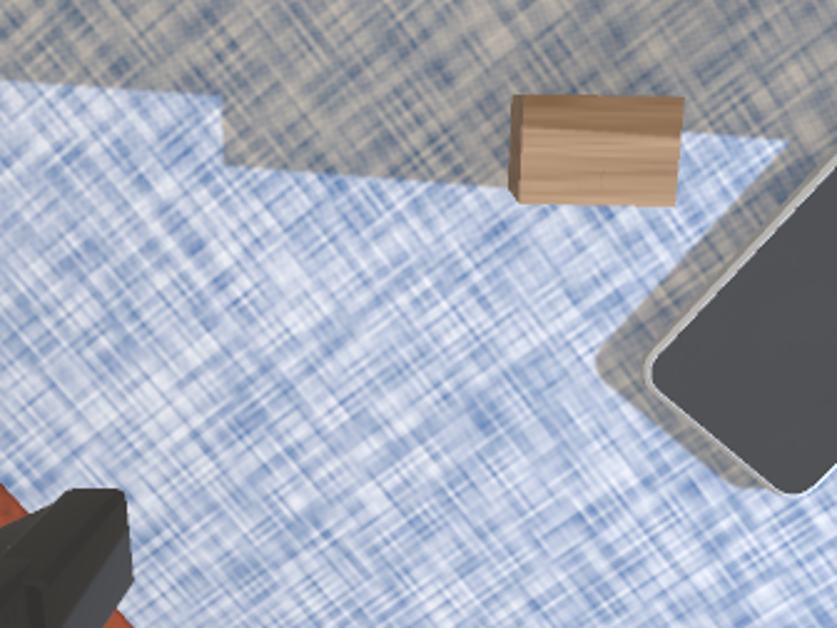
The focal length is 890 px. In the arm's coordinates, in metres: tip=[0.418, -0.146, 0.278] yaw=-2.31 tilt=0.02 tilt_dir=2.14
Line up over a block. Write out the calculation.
Block: pixel (594, 150)
Where the gripper would land: (477, 265)
Error right in the picture ~ 0.029 m
Error up in the picture ~ 0.037 m
Picture right, in the arm's axes = (cos(yaw), sin(yaw)) = (cos(-2.31), sin(-2.31)) = (-0.674, -0.739)
Picture up, in the arm's axes = (-sin(yaw), cos(yaw)) = (0.739, -0.674)
Move = error right * picture right + error up * picture up = 0.029 * (-0.674, -0.739) + 0.037 * (0.739, -0.674) = (0.008, -0.046) m
Goal = tip + move = (0.418, -0.146) + (0.008, -0.046) = (0.426, -0.192) m
Length of the move = sqrt(0.008**2 + (-0.046)**2) = 0.047 m
Lined up before the move (within 0.02 m)? 0.047 >= 0.02, so no
